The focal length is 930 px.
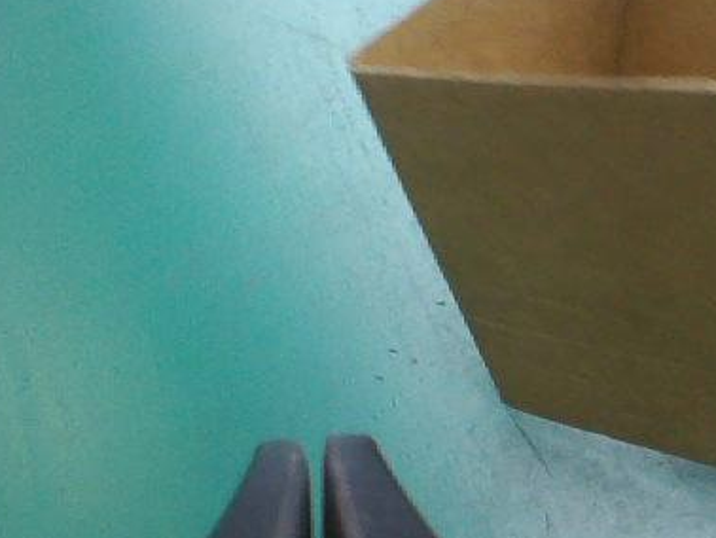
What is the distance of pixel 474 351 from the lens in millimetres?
407

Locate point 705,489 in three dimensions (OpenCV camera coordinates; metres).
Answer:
(0.130, 0.083, 0.364)

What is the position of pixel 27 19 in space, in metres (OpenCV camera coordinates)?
(-0.202, -0.153, 0.563)

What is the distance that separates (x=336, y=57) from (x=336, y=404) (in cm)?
19.0

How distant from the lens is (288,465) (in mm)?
107

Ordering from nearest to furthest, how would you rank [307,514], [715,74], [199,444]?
1. [307,514]
2. [715,74]
3. [199,444]

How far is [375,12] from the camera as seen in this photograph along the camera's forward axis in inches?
19.68

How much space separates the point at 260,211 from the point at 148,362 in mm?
92

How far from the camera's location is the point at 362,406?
40.9 centimetres

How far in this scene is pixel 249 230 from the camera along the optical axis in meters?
0.461

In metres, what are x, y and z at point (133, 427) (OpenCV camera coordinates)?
(-0.104, 0.074, 0.431)

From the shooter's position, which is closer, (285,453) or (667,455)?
(285,453)

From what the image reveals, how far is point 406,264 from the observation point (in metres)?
0.433

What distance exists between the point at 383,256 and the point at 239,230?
7.6 centimetres

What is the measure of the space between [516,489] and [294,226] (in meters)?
0.163

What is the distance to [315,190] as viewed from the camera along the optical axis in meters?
0.462

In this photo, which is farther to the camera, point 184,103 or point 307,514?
point 184,103

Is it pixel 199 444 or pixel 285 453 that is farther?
pixel 199 444

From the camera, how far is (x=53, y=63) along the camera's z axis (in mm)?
542

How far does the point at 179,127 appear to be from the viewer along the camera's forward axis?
50.0 cm

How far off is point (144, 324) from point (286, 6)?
196 mm

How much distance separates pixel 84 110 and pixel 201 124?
7.6 centimetres

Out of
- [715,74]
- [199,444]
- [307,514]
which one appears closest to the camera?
[307,514]
